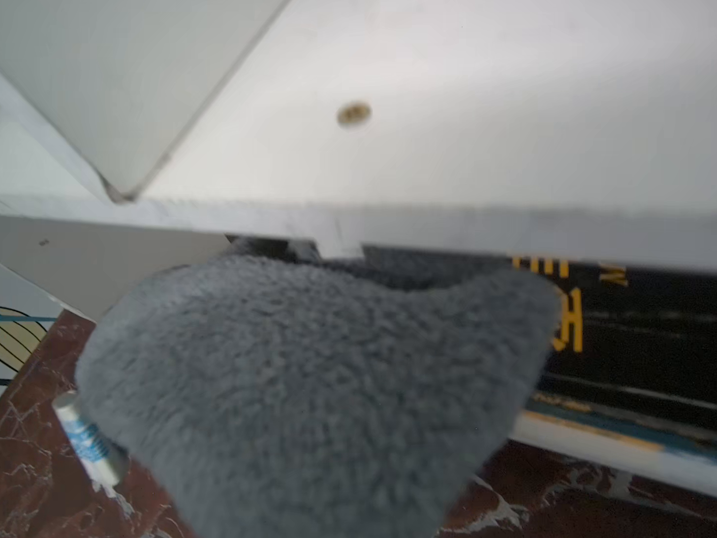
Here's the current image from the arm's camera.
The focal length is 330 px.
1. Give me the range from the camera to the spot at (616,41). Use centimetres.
7 centimeters
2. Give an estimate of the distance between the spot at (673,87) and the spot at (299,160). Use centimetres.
6 centimeters
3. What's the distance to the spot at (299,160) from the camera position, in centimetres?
7 centimeters
